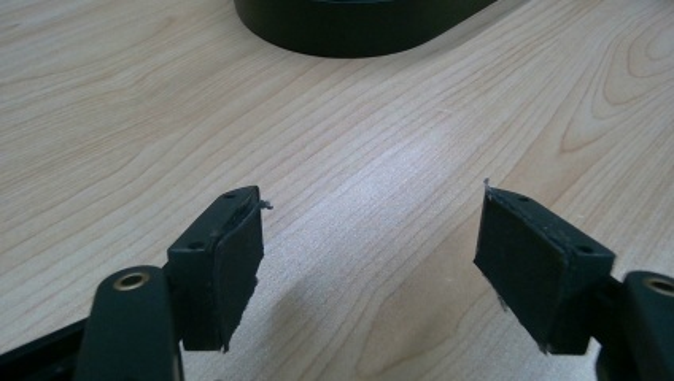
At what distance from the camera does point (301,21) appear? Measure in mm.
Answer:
178
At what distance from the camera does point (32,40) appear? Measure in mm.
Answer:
201
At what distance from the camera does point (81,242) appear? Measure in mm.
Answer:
128
